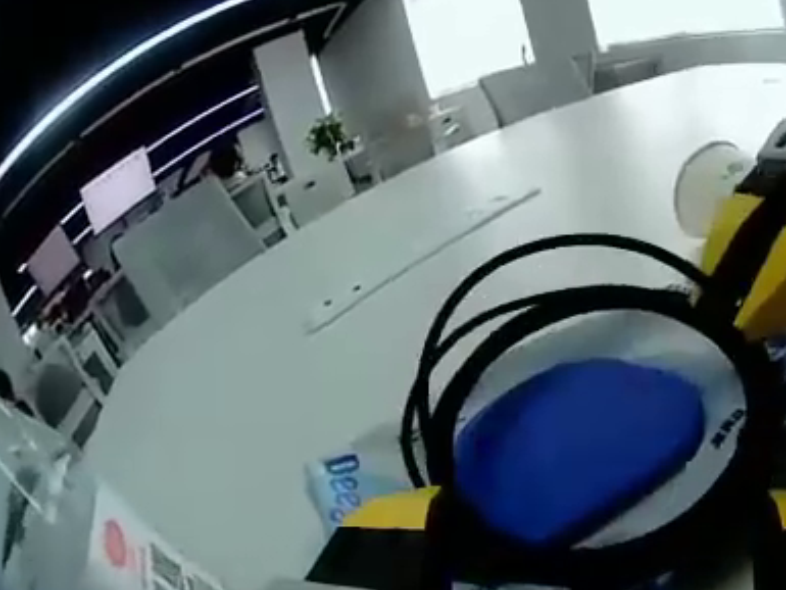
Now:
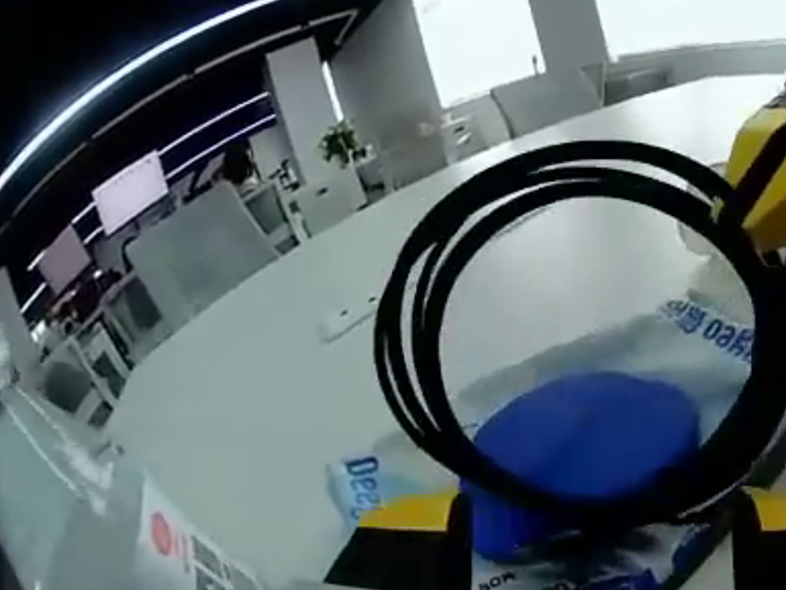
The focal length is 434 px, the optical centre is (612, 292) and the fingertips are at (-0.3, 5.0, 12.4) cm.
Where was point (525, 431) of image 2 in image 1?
[516, 427]
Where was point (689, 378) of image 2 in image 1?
[690, 363]
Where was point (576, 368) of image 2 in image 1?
[571, 356]
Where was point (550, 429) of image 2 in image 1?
[543, 425]
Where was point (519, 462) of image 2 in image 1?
[508, 462]
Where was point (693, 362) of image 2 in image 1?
[694, 348]
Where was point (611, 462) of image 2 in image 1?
[609, 457]
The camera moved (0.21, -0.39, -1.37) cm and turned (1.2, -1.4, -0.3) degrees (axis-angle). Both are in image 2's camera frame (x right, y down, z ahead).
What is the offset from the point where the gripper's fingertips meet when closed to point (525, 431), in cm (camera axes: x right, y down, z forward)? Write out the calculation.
In image 1: (516, 427)
Lens distortion: small
Corrected for the turn = (516, 427) rotated by (-1.2, 1.4, 0.3) degrees = (526, 436)
Disparity in y = 436 − 431 = 5 px, too small to triangulate
Depth by eye ≈ 18.4 cm
Right of the camera ≈ -3.9 cm
Down from the camera ≈ 6.2 cm
Offset = (right, down, depth) − fingertips = (-3.9, 6.2, 18.4) − (-0.3, 5.0, 12.4) = (-3.6, 1.2, 6.0) cm
Between the fingers? no
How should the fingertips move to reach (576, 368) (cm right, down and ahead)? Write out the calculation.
In image 1: (571, 356)
Lens distortion: small
Corrected for the turn = (571, 356) rotated by (-1.2, 1.4, 0.3) degrees = (581, 365)
Disparity in x = 581 − 576 = 5 px, too small to triangulate
Depth by eye ≈ 21.6 cm
Right of the camera = (x − centre x) × depth ÷ focal length = (576 − 612) × 21.6 ÷ 434 = -1.8 cm
Down from the camera = (y − centre y) × depth ÷ focal length = (368 − 292) × 21.6 ÷ 434 = 3.8 cm
Offset = (right, down, depth) − fingertips = (-1.8, 3.8, 21.6) − (-0.3, 5.0, 12.4) = (-1.5, -1.2, 9.2) cm
Between the fingers? no
